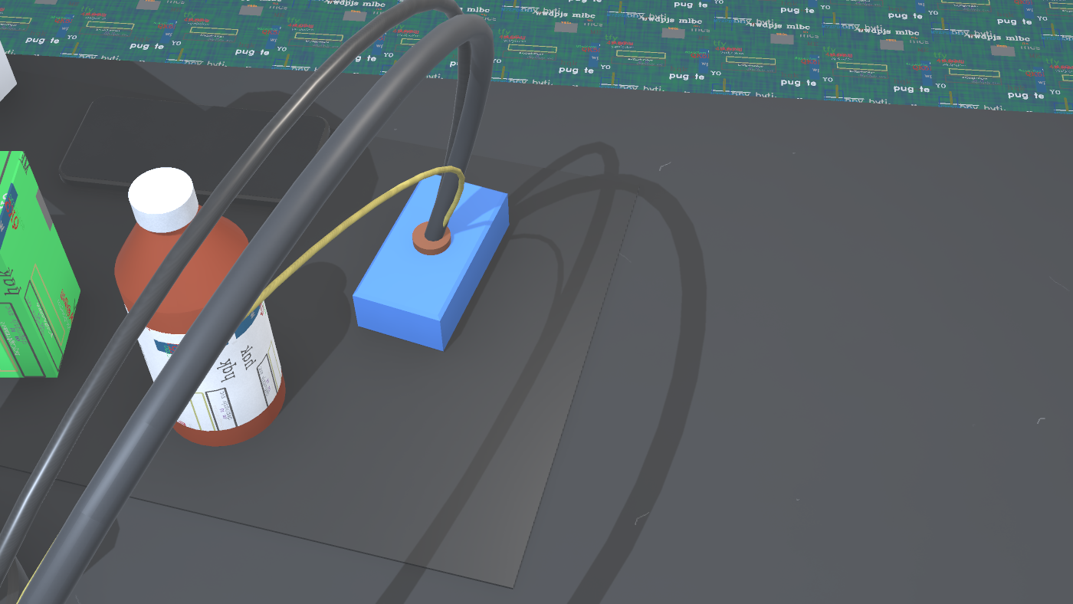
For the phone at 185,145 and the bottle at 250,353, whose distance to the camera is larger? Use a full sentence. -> For the phone at 185,145 versus the bottle at 250,353, the deeper object is the phone.
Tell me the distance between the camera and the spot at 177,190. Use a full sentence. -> The distance from the camera to the spot at 177,190 is 686 mm.
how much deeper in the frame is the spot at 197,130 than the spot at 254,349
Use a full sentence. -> Compared with the spot at 254,349, the spot at 197,130 is farther from the lens by 181 mm.
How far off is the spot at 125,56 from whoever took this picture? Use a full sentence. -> The z-distance from the camera to the spot at 125,56 is 2357 mm.
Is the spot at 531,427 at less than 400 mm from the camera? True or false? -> false
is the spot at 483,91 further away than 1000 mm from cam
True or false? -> false
